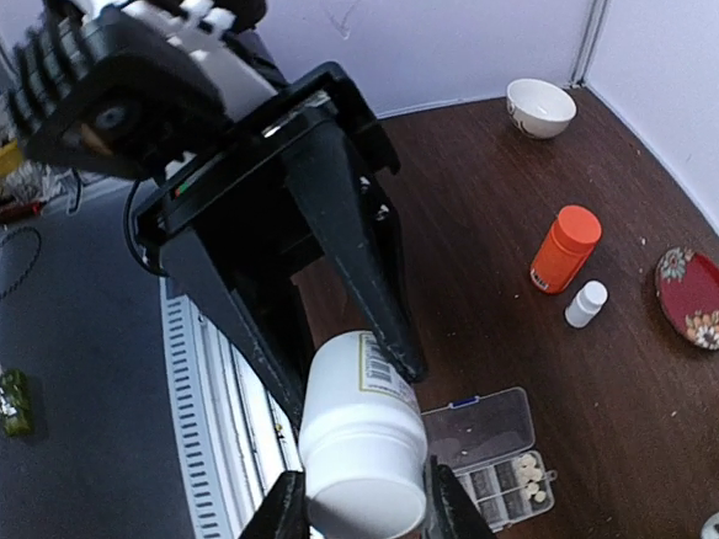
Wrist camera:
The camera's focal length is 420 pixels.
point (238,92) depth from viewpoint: 125 mm
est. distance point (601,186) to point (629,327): 240 mm
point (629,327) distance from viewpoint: 441 mm
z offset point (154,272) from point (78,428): 101 mm
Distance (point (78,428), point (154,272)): 223 mm
